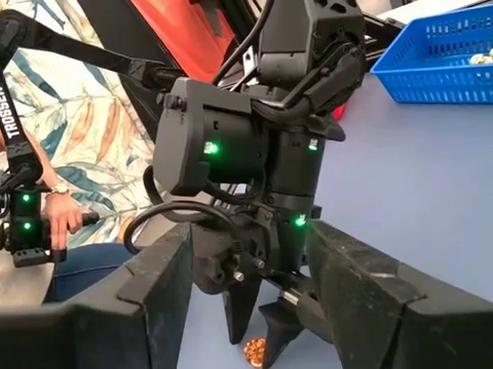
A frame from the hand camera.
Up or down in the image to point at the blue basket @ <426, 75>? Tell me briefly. Nudge it up.
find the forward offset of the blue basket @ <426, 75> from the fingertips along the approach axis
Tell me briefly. 28.6 cm from the fingertips.
